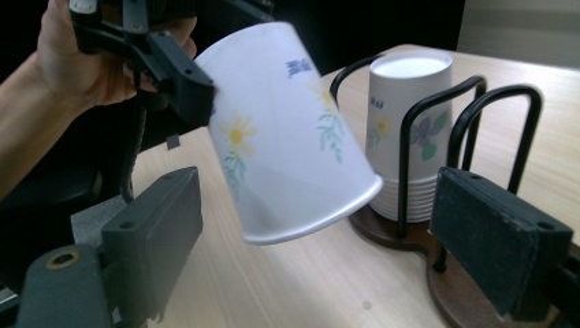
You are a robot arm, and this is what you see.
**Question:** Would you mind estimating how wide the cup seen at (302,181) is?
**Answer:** 5.6 cm

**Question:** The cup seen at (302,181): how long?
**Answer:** 8.7 cm

